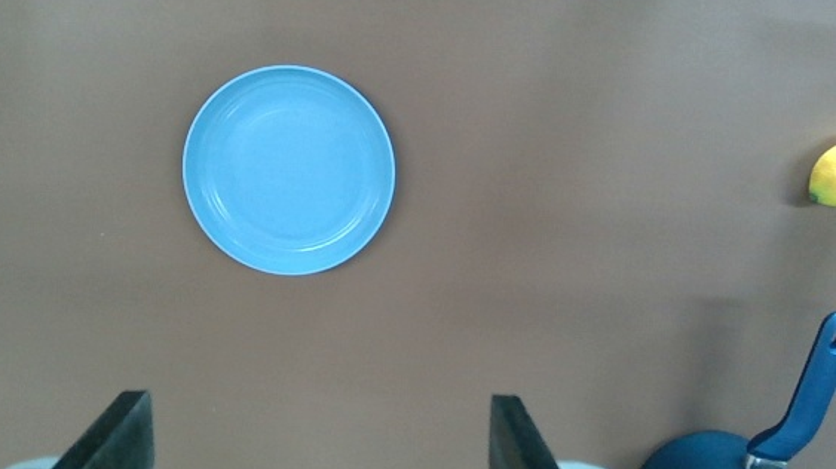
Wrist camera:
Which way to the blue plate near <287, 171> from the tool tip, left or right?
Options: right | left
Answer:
left
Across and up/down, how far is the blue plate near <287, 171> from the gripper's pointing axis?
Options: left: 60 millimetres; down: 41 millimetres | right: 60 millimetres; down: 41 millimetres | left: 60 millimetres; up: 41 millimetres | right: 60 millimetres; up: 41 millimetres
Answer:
left: 60 millimetres; up: 41 millimetres
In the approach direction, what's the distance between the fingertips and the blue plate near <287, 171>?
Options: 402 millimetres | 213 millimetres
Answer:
402 millimetres
